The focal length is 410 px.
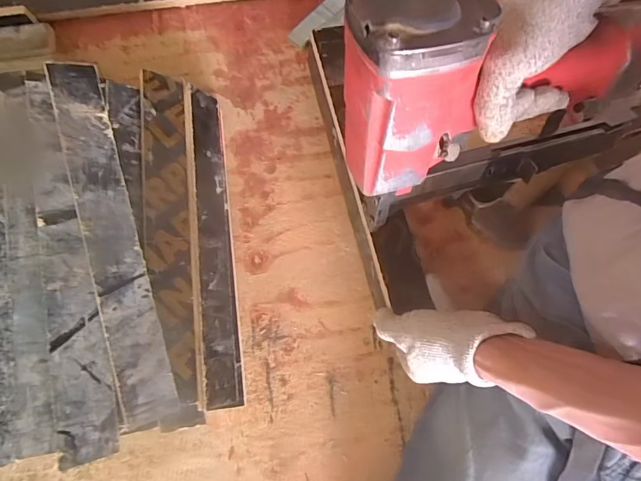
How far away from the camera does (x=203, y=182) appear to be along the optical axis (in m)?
0.480

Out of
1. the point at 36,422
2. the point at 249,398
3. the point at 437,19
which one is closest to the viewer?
the point at 437,19

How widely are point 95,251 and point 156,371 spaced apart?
0.420 feet

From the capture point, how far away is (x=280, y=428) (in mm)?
475

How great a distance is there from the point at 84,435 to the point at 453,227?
44.9 cm

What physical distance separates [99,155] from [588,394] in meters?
0.474

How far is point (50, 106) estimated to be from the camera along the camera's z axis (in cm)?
41.8

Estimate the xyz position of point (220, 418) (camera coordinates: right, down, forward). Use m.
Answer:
(-0.115, 0.205, 0.473)

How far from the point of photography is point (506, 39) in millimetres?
277

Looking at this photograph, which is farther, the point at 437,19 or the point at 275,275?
the point at 275,275

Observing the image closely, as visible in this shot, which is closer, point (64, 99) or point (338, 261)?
point (64, 99)

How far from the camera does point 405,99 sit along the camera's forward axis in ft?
0.849

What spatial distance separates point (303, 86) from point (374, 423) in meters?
0.439

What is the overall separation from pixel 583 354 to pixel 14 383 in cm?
48.9

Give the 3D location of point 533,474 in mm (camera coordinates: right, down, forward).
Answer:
(195, 215, 378)

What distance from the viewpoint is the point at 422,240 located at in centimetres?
52.5

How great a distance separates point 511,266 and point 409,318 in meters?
0.198

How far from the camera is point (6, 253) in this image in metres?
0.401

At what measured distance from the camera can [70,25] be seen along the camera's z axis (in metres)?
0.568

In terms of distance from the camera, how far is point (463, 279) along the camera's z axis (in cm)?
51.2

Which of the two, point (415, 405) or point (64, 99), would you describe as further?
point (415, 405)

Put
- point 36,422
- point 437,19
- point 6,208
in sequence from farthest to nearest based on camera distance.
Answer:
1. point 6,208
2. point 36,422
3. point 437,19

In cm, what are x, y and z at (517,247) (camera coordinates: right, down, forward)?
(24.4, 0.8, 51.1)
